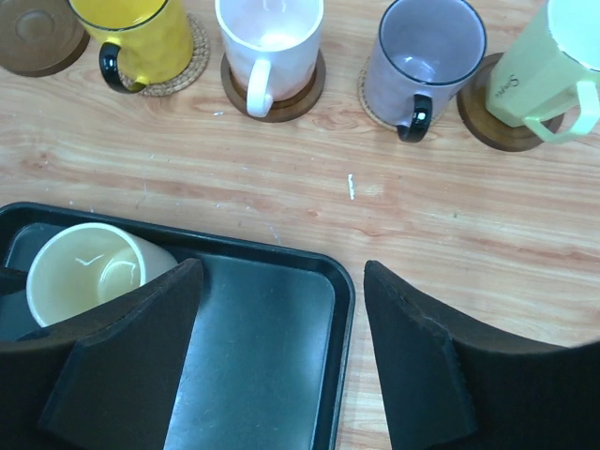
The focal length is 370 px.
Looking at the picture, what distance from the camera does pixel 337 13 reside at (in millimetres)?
405

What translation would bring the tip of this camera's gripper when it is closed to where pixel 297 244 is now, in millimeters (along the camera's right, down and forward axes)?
(7, 1, 203)

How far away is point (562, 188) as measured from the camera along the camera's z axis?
0.371m

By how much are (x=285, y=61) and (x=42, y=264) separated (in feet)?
0.786

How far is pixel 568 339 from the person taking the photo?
13.40 inches

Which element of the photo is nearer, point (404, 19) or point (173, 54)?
point (404, 19)

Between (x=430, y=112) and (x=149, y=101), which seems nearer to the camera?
(x=430, y=112)

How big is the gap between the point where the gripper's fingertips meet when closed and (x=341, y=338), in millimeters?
196

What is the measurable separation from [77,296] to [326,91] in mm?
303

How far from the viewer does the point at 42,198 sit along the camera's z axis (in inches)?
13.96

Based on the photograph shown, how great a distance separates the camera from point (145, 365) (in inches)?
3.78

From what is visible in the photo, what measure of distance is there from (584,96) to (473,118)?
10.7cm

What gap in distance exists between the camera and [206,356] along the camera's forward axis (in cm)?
32.8

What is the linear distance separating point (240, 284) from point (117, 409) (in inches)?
10.31

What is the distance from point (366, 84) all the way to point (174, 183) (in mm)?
213

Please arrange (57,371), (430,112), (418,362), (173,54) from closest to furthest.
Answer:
(57,371) < (418,362) < (430,112) < (173,54)

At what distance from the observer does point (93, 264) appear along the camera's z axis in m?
0.308

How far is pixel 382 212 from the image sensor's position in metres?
0.361

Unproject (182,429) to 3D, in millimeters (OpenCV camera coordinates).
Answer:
(-100, 181, 315)

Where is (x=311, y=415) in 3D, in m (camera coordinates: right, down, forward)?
(0.013, 0.171, 0.320)

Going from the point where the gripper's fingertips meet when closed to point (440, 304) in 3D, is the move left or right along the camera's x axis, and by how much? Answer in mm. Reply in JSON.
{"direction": "right", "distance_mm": 45}

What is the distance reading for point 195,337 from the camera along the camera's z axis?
13.05 inches

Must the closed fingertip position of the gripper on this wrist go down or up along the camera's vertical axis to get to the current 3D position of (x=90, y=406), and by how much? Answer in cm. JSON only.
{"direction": "down", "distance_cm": 1.6}

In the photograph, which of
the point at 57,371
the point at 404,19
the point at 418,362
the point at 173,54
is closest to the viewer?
the point at 57,371

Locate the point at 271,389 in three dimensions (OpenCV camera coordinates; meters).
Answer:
(-0.023, 0.149, 0.324)

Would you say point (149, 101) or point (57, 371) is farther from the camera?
point (149, 101)

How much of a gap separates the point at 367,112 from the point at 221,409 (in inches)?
12.50
